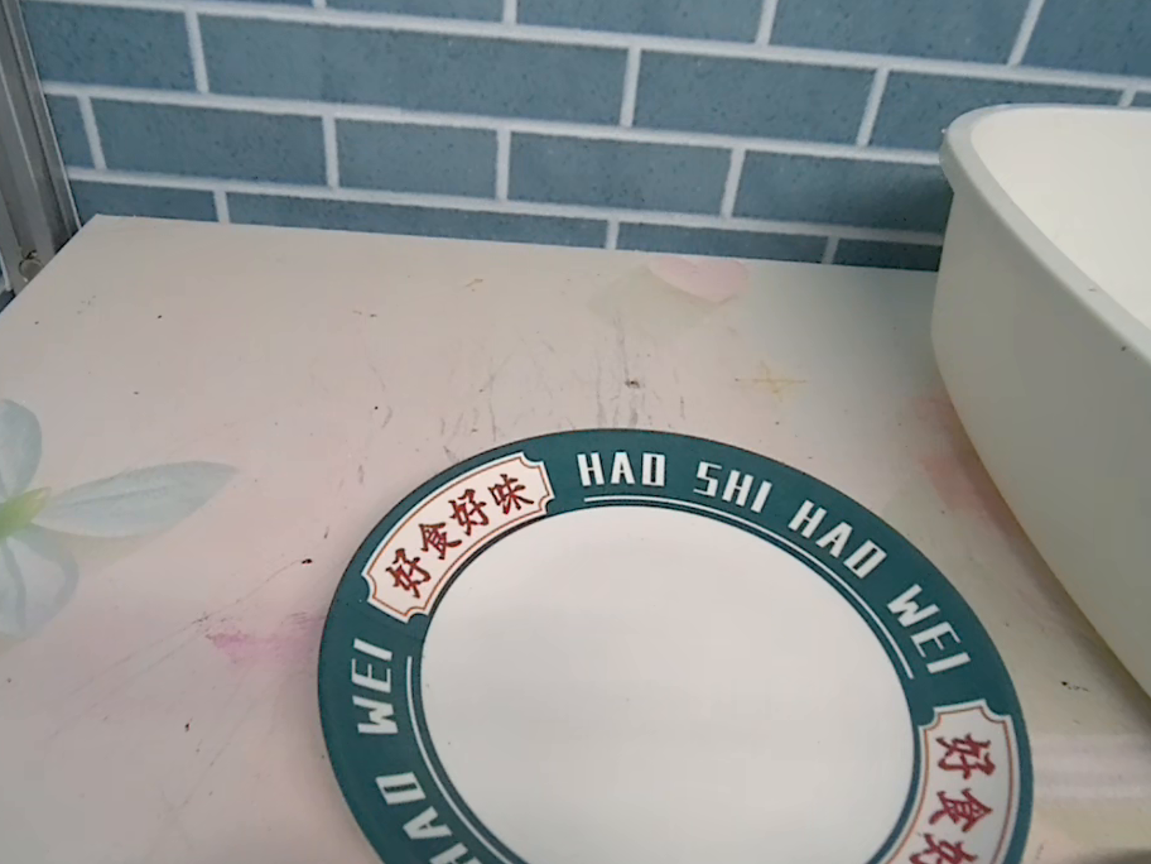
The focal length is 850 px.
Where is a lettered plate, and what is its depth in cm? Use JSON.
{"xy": [665, 697], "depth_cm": 23.8}
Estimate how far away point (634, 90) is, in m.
0.434
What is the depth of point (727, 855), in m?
0.203
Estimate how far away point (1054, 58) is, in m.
0.421
